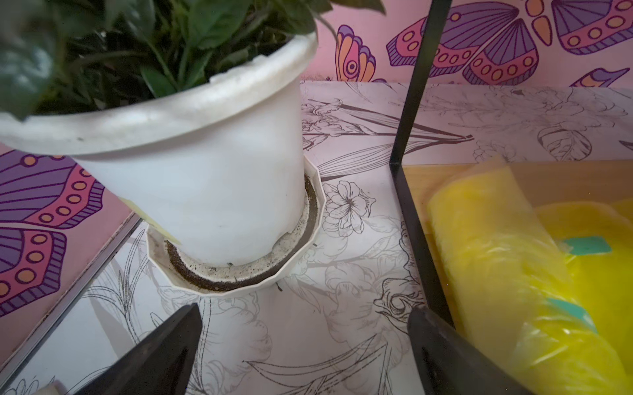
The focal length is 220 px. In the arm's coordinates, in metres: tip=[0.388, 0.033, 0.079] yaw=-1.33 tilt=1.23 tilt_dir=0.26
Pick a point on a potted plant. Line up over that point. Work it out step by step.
Potted plant: at (192, 171)
Spot straight below the gripper: (315, 354)
Offset right in the image ≈ -0.044 m
Offset up in the image ≈ 0.042 m
Image right, in the arm's axes = (cos(yaw), sin(yaw)) = (cos(-1.33), sin(-1.33)) = (0.238, -0.971)
Image up, in the arm's axes = (-sin(yaw), cos(yaw)) = (0.971, 0.238)
Move = offset right * image right + offset up * image up = -0.044 * (0.238, -0.971) + 0.042 * (0.971, 0.238) = (0.030, 0.053) m
New position = tip + move = (0.388, 0.033) + (0.030, 0.053) = (0.418, 0.086) m
Length of the move = sqrt(0.030^2 + 0.053^2) = 0.061 m
Lined up before the move (within 0.02 m)? 0.061 >= 0.02, so no
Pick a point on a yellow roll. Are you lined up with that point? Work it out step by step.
Yellow roll: at (507, 256)
Spot straight below the gripper: (315, 354)
Offset right in the image ≈ 0.104 m
Offset up in the image ≈ 0.028 m
Image right, in the arm's axes = (cos(yaw), sin(yaw)) = (cos(-1.33), sin(-1.33)) = (0.238, -0.971)
Image up, in the arm's axes = (-sin(yaw), cos(yaw)) = (0.971, 0.238)
Move = offset right * image right + offset up * image up = 0.104 * (0.238, -0.971) + 0.028 * (0.971, 0.238) = (0.052, -0.094) m
New position = tip + move = (0.388, 0.033) + (0.052, -0.094) = (0.440, -0.061) m
Length of the move = sqrt(0.052^2 + (-0.094)^2) = 0.107 m
Lined up (within 0.02 m)? 0.107 >= 0.02, so no
